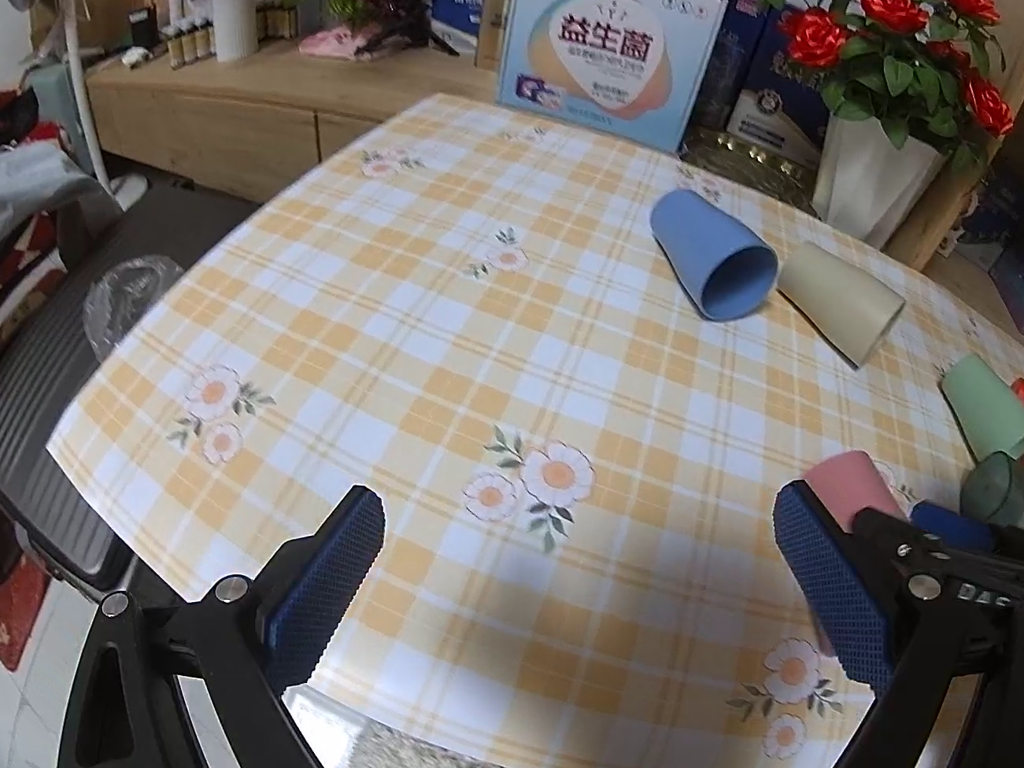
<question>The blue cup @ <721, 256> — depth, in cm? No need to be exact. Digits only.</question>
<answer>32</answer>
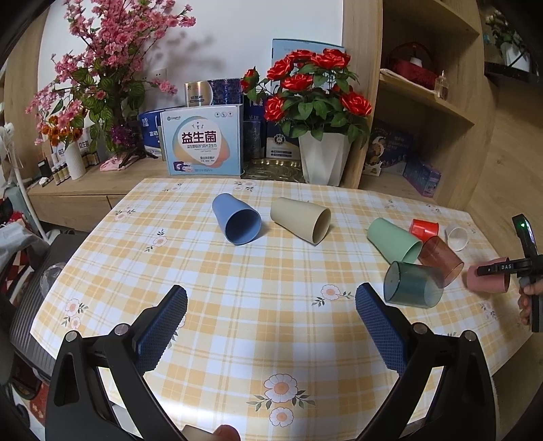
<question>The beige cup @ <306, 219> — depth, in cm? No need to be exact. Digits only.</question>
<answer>36</answer>
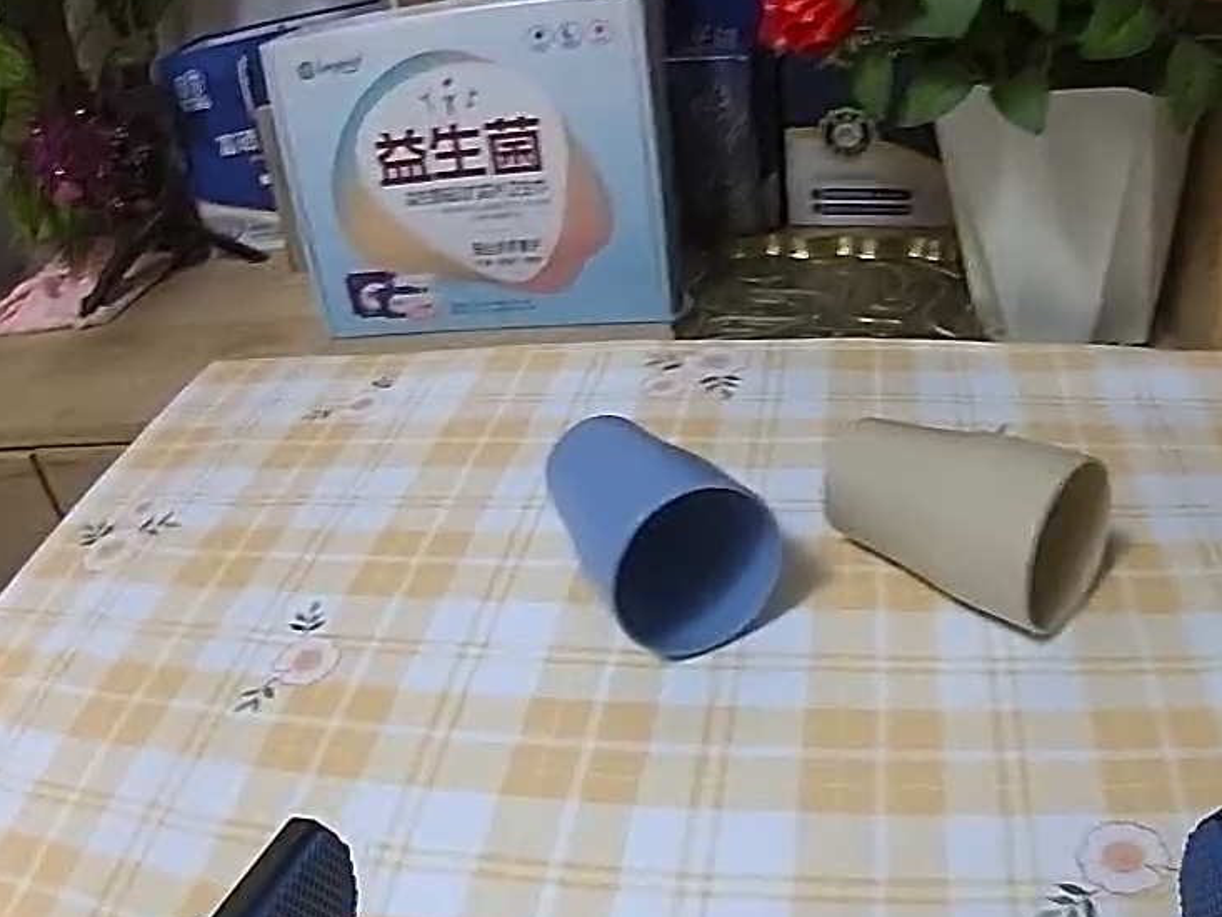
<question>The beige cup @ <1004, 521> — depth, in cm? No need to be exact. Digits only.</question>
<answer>36</answer>
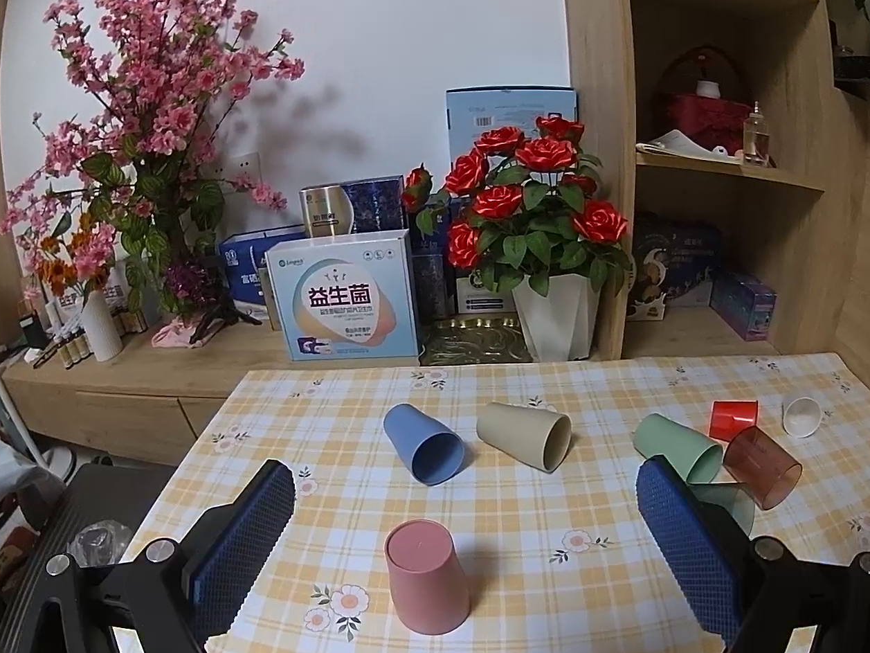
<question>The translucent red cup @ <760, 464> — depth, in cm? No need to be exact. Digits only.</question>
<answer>39</answer>
